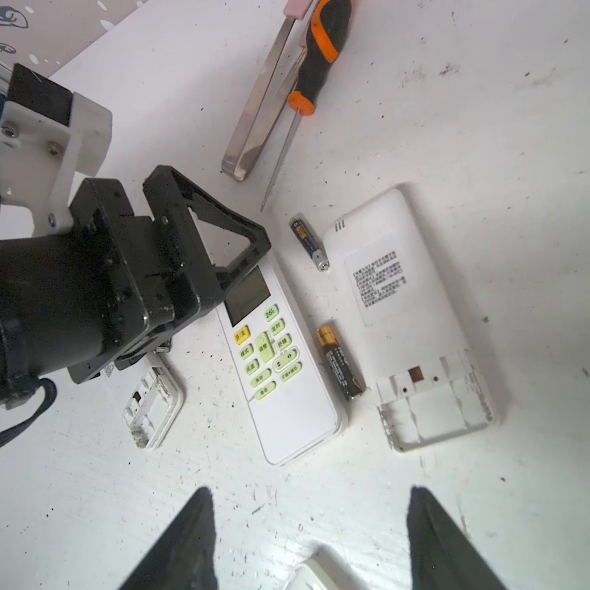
**Which way would a fan aimed from the face-down remote located at (403, 300) at the metal strip push the air, left or right as seen by the camera?**
left

**Someone meant to say 'the left one' of the face-down remote located at (403, 300) and the metal strip, as the camera sees them, but said 'the right one' by mistake. Which did they intend, the face-down remote located at (403, 300) or the metal strip?**
the metal strip

